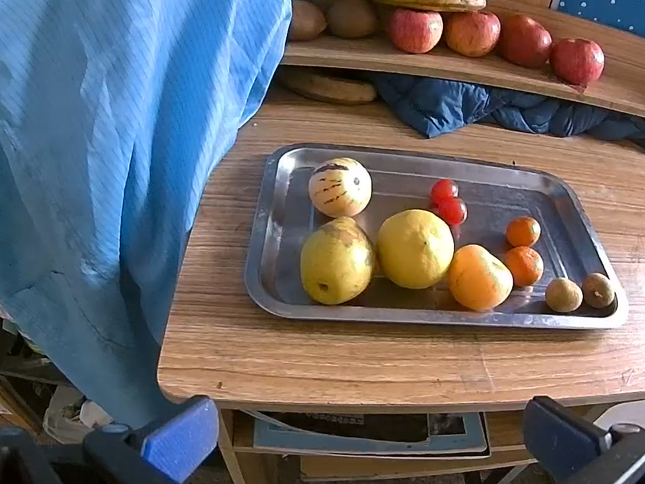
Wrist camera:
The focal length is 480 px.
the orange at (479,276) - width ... 4.8 centimeters
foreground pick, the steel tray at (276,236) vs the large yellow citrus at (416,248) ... the large yellow citrus
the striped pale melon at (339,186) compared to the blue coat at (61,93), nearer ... the blue coat
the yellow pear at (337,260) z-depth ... 30.3 centimeters
